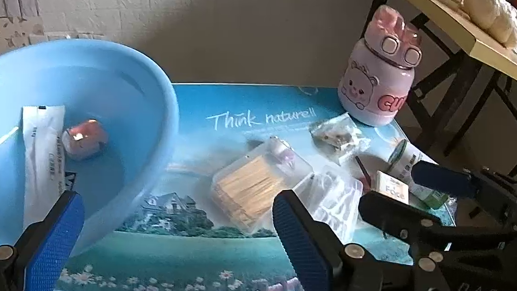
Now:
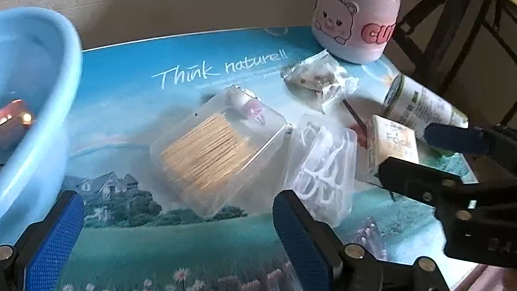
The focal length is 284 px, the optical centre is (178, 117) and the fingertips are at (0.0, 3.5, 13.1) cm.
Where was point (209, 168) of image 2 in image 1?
[252, 198]
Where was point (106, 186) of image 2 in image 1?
[169, 203]
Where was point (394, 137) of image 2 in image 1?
[391, 189]
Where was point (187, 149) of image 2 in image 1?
[237, 182]
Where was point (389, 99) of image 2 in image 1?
[392, 159]
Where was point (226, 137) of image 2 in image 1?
[266, 176]
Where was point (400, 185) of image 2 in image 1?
[378, 221]
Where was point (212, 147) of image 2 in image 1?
[255, 183]
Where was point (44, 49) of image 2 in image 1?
[134, 87]
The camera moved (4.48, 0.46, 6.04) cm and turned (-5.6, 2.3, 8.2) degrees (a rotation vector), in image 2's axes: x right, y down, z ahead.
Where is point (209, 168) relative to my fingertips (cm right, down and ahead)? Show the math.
Same point in image 1: (252, 198)
Lens distortion: too large to triangulate
Estimated depth ≈ 19.5 cm
Right of the camera = (x - centre x) * depth / focal length = (209 - 178) * 19.5 / 284 = 2.1 cm
Down from the camera = (y - centre y) * depth / focal length = (168 - 117) * 19.5 / 284 = 3.5 cm
Offset = (right, down, depth) - fingertips = (2.1, 3.5, 19.5) - (0.0, 3.5, 13.1) = (2.1, 0.0, 6.4) cm
Between the fingers? no
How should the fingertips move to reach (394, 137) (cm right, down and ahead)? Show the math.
Same point in image 1: (391, 189)
Lens distortion: too large to triangulate
Estimated depth ≈ 18.9 cm
Right of the camera ≈ 18.3 cm
Down from the camera ≈ 1.7 cm
Offset = (right, down, depth) - fingertips = (18.3, 1.7, 18.9) - (0.0, 3.5, 13.1) = (18.3, -1.8, 5.8) cm
Between the fingers? no
